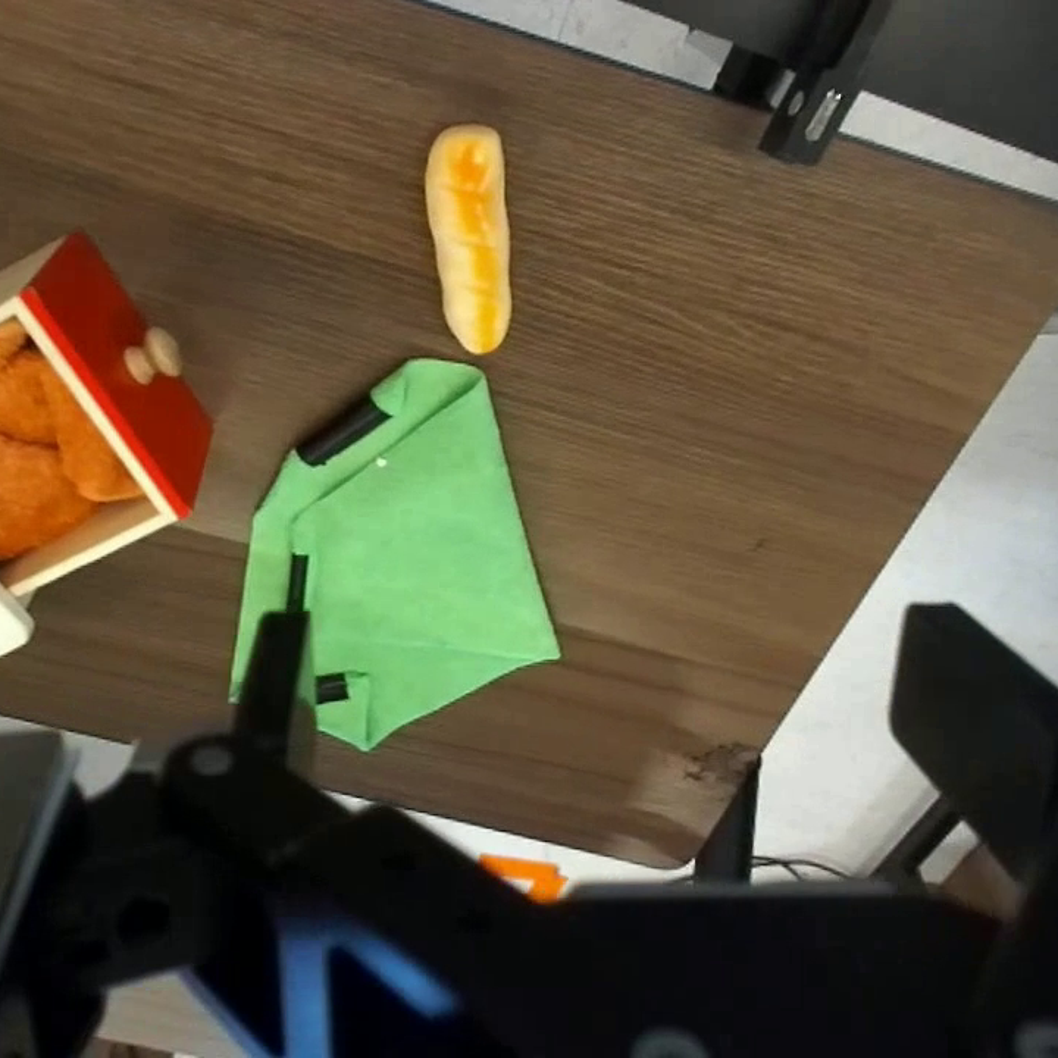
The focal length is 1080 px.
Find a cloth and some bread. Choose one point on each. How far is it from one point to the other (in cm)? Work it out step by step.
Cloth: at (428, 544), depth ≈ 57.8 cm
Bread: at (468, 243), depth ≈ 46.5 cm
Gap across the image ≈ 13.2 cm
Depth gap = 57.8 − 46.5 = 11.3 cm
Total distance = √(gap across the image² + depth gap²) = √(13.2² + 11.3²) = 17.4 cm
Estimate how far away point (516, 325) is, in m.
0.51
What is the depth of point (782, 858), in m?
1.71
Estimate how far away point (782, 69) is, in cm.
45.8
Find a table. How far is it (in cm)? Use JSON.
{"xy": [735, 384], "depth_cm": 52.2}
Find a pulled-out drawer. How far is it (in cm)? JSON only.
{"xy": [100, 340], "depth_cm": 45.5}
